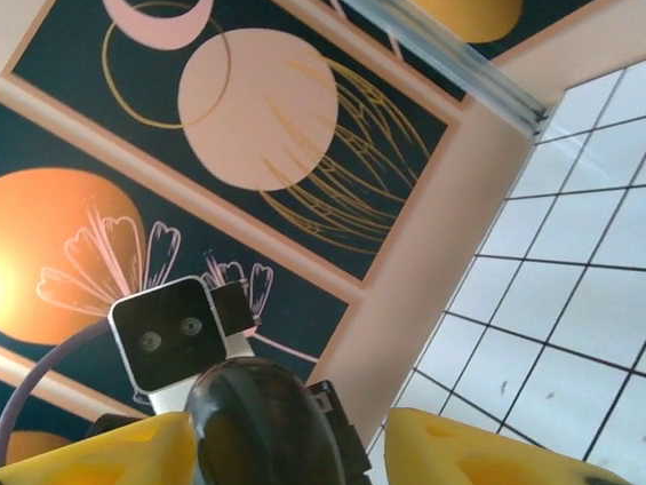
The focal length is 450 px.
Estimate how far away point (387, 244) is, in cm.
75.8
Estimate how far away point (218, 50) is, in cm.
69.2
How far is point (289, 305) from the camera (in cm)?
73.3
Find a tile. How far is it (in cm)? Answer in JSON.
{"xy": [568, 394], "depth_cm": 44.1}
